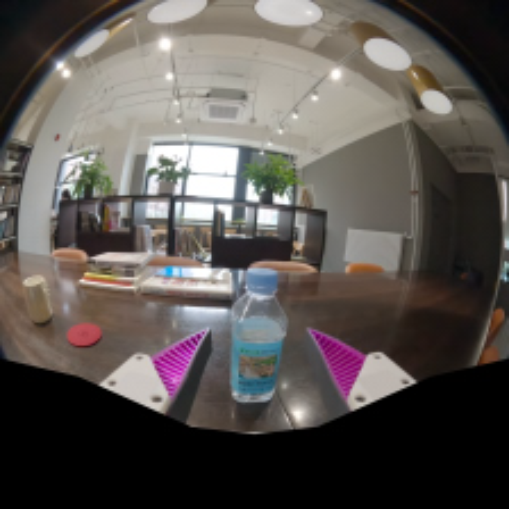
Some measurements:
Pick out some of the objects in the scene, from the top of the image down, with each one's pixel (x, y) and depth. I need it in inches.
1. white air conditioner: [221, 105]; 110.2 in
2. green potted plant: [167, 176]; 67.3 in
3. green potted plant: [271, 178]; 72.6 in
4. white radiator: [382, 248]; 113.6 in
5. orange chair: [282, 266]; 43.0 in
6. book: [162, 285]; 21.0 in
7. clear plastic water bottle: [260, 323]; 7.4 in

